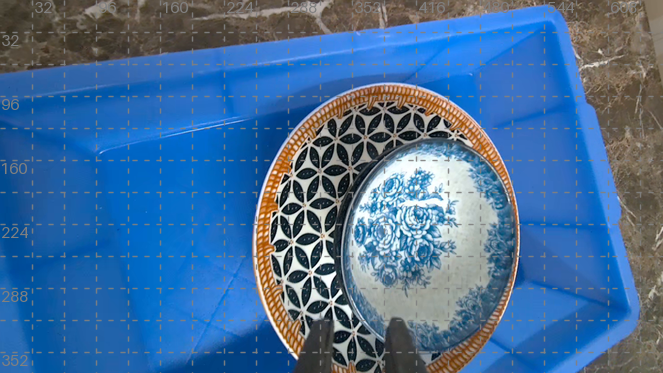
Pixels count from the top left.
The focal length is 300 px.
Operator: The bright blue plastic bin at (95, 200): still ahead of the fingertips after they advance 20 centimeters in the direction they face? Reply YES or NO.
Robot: NO
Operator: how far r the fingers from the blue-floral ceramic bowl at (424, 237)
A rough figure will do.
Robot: 14 centimeters
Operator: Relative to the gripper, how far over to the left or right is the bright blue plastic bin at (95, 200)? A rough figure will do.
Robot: 17 centimeters left
